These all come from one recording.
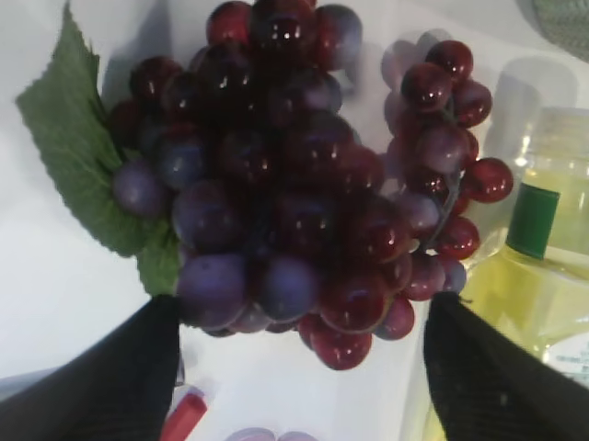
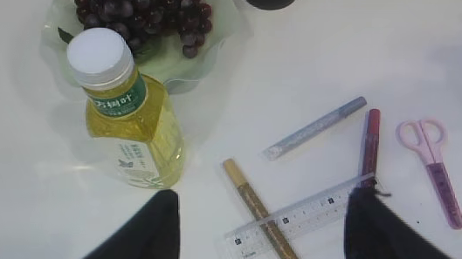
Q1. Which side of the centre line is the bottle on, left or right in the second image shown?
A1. left

